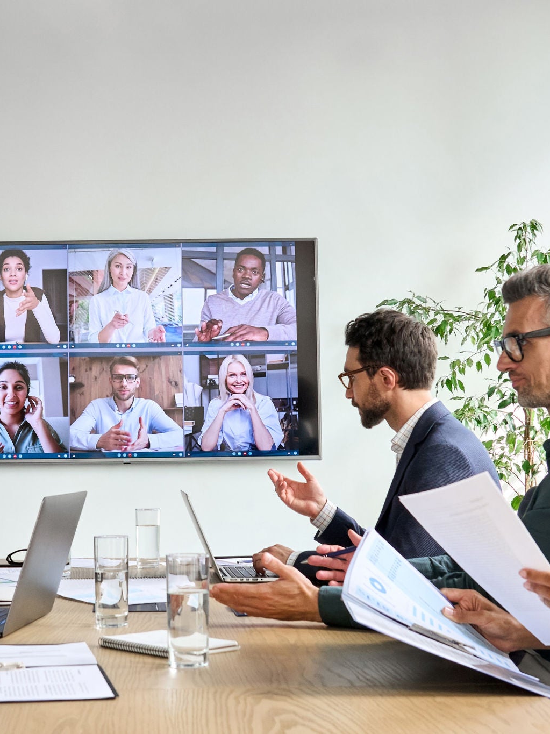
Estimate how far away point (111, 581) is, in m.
1.675
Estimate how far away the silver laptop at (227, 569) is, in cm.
221.5
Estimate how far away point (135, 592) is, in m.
2.088
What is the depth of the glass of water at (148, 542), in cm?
225.4
